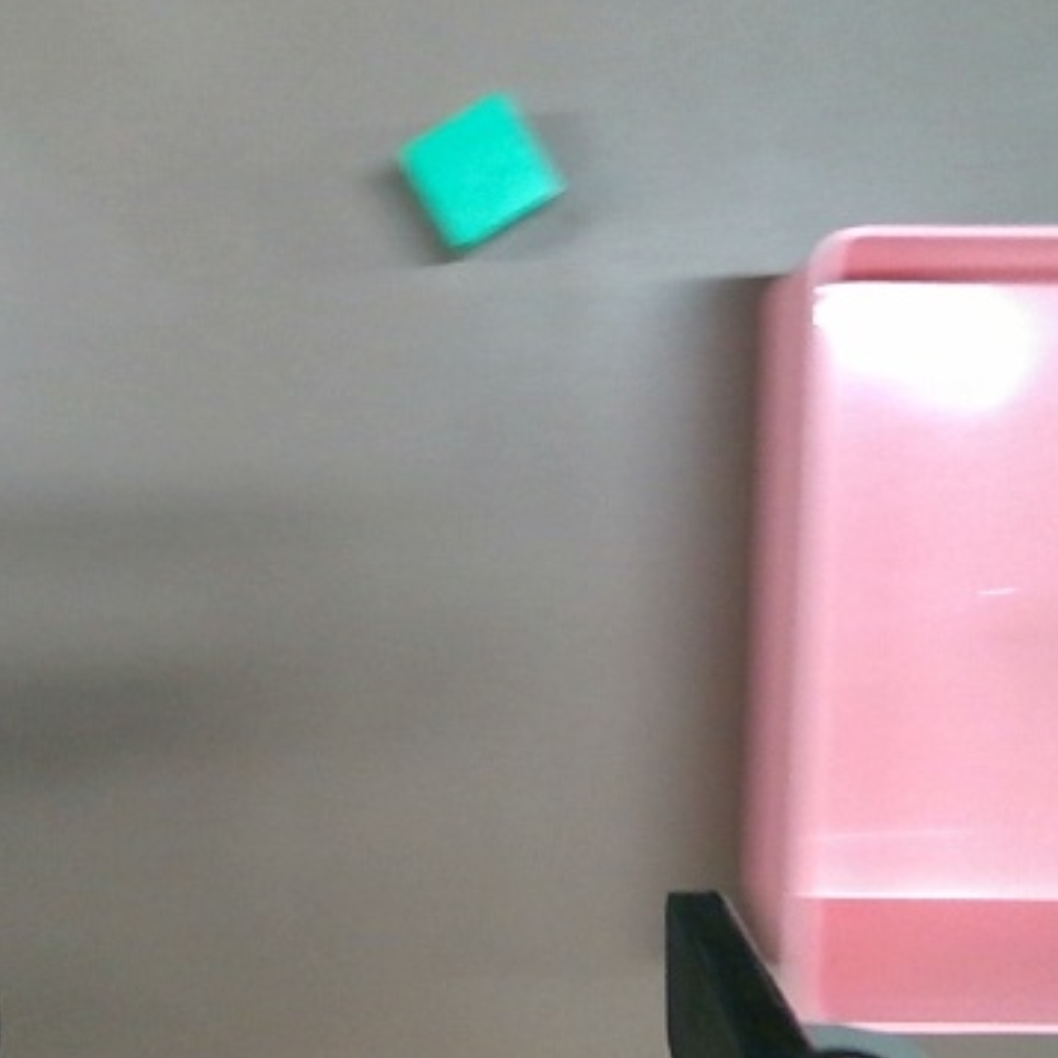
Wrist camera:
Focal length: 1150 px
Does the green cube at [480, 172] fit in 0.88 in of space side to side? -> No.
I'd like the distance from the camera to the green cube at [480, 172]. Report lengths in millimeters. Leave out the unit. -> 476
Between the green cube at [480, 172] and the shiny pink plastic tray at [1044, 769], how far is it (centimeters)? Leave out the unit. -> 39
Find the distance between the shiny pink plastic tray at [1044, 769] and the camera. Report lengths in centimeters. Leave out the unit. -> 55
